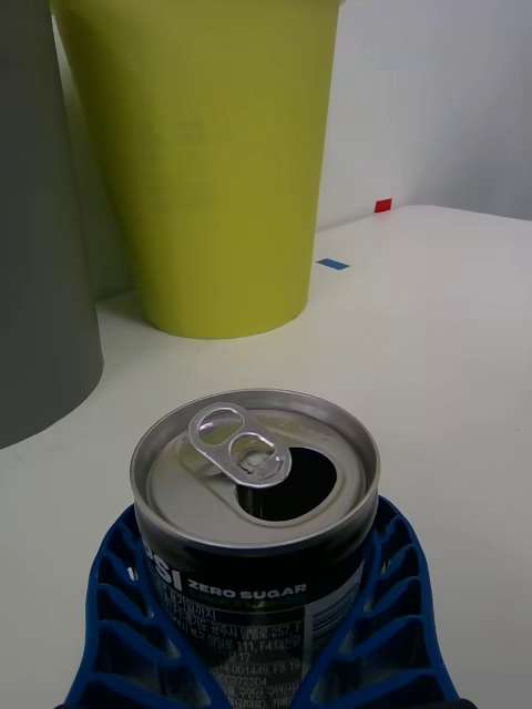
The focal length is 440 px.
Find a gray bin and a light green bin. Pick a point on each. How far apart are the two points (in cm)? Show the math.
Gray bin: pixel (39, 222), depth ≈ 22.8 cm
Light green bin: pixel (210, 155), depth ≈ 27.9 cm
Gap across the image ≈ 10.2 cm
Depth gap = 27.9 - 22.8 = 5.1 cm
Distance = √(gap across the image² + depth gap²) = √(10.2² + 5.1²) = 11.4 cm
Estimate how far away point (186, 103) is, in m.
0.260
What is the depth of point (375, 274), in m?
0.472
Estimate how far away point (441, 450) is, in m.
0.237
